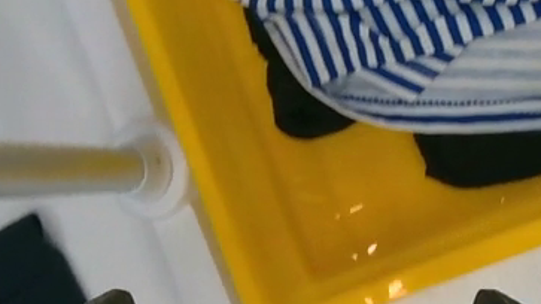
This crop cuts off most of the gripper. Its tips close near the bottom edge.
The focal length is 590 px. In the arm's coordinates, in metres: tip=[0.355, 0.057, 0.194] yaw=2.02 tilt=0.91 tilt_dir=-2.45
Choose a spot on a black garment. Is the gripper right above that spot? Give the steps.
Black garment: at (461, 161)
Going straight down, the gripper lands at: (394, 260)
Offset right in the picture ~ 0.031 m
Offset up in the picture ~ 0.050 m
Picture right, in the arm's axes = (cos(yaw), sin(yaw)) = (cos(2.02), sin(2.02)) = (-0.434, 0.901)
Picture up, in the arm's axes = (-sin(yaw), cos(yaw)) = (-0.901, -0.434)
Move = offset right * picture right + offset up * picture up = 0.031 * (-0.434, 0.901) + 0.050 * (-0.901, -0.434) = (-0.059, 0.006) m
Target = tip + move = (0.355, 0.057) + (-0.059, 0.006) = (0.296, 0.063) m
Distance to move = sqrt((-0.059)**2 + 0.006**2) = 0.059 m
Lined up (within 0.02 m)? 0.059 >= 0.02, so no
